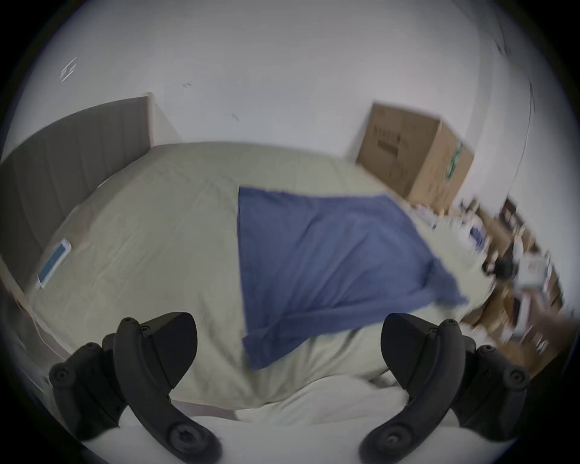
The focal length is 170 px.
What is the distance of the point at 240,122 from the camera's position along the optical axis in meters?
0.916

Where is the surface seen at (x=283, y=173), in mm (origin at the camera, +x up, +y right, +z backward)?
(246, -27, -681)

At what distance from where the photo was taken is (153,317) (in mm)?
187

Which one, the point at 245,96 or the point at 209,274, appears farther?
the point at 245,96

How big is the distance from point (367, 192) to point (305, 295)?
2.120 ft

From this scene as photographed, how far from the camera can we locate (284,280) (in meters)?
0.297

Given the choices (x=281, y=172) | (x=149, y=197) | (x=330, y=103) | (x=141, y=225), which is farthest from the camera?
(x=330, y=103)

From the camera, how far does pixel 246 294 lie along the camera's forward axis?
0.867ft

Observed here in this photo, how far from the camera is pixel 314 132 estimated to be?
1.043 meters

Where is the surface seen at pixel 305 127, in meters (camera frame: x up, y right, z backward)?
(0.706, 0.103, -1.013)

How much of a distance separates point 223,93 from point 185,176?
68.4 cm

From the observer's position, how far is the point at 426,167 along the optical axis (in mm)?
648

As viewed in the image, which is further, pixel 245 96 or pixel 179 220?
pixel 245 96

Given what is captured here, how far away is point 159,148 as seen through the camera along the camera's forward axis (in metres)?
0.786

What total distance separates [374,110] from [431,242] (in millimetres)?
1000

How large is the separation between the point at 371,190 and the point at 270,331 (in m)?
0.790

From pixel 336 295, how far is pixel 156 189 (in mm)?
600

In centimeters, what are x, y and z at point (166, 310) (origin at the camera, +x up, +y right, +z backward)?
(-12.0, -19.2, -20.4)

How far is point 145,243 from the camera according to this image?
28.3 cm

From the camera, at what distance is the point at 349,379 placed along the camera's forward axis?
183 millimetres

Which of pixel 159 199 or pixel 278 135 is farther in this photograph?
pixel 278 135

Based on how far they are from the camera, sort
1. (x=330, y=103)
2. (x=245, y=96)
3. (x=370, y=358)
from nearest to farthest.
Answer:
(x=370, y=358) → (x=245, y=96) → (x=330, y=103)

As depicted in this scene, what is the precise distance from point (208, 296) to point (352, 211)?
1.548ft
